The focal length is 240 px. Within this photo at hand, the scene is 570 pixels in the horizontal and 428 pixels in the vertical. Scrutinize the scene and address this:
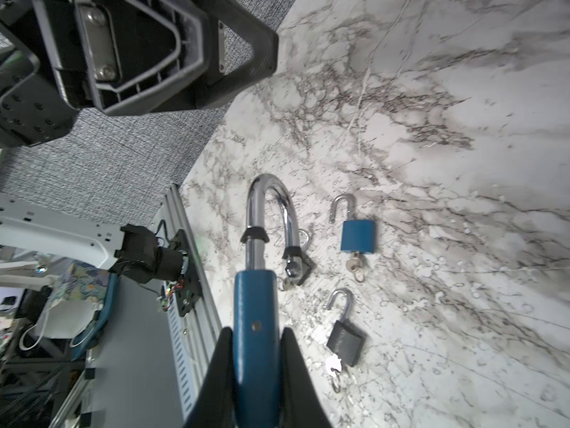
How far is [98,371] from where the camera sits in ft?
2.105

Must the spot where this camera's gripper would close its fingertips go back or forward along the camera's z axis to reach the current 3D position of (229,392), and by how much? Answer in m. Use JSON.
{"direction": "back", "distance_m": 0.033}

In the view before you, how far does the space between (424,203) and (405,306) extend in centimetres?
9.9

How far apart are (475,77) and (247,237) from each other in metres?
0.319

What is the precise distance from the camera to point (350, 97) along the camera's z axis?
0.375 metres

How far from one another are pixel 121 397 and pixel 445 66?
0.817 metres

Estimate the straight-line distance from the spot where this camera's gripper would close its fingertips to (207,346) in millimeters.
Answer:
359

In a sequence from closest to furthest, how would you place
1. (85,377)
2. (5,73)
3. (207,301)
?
(5,73)
(207,301)
(85,377)

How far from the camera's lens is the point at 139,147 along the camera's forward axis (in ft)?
2.094

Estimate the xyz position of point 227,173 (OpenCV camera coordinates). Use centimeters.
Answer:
(-13.7, -8.7, 53.6)

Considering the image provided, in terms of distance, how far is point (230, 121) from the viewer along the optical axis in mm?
608

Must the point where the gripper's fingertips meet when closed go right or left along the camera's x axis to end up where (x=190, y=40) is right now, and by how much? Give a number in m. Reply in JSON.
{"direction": "left", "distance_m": 0.028}

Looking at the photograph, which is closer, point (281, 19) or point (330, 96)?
point (330, 96)

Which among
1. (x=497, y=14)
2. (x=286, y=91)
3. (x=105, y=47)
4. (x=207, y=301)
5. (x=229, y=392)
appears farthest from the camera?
(x=286, y=91)

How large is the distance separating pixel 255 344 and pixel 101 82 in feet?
0.453

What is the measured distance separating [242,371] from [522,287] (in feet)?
0.772

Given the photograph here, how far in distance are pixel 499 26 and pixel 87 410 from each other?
1.072 m

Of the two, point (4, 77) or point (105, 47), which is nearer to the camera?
point (105, 47)

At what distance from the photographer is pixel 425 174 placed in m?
0.271

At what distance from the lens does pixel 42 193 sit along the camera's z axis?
1.921 ft

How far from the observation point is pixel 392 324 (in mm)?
247

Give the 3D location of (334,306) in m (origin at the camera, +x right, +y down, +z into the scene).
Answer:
(0.055, 0.100, 0.287)

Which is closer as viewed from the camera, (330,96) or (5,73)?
(5,73)

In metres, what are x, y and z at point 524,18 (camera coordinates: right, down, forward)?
(0.241, -0.186, 0.261)

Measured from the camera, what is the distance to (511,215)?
220 millimetres

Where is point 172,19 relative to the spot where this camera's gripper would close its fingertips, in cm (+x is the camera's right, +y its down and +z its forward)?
(-3.8, -12.5, -0.1)

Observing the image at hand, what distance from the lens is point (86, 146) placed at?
0.577 m
